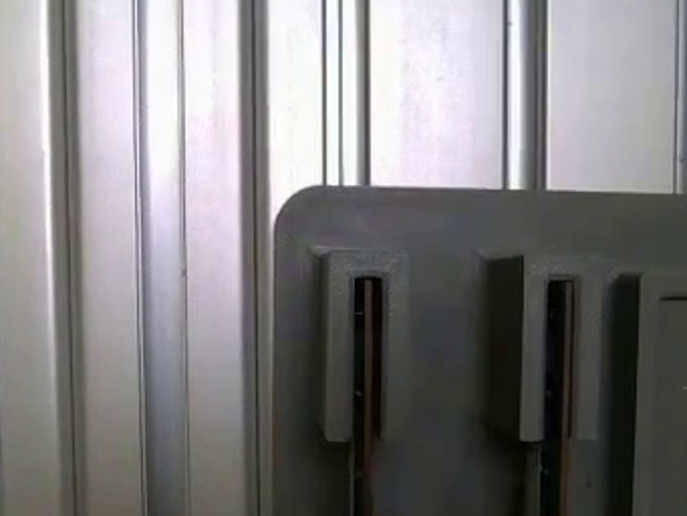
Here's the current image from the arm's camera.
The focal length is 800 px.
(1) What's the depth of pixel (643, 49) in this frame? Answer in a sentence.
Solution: That's 0.183m.
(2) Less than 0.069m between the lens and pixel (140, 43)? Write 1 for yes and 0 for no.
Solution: 0
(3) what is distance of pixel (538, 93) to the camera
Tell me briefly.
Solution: 0.180m from the camera.
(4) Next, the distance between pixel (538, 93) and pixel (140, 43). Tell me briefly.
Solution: About 0.086m, straight-line.
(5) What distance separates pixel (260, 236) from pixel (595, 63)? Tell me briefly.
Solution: ~0.083m
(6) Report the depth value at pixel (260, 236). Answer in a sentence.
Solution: It's 0.171m away.
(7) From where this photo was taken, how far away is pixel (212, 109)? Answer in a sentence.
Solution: Its depth is about 0.172m.
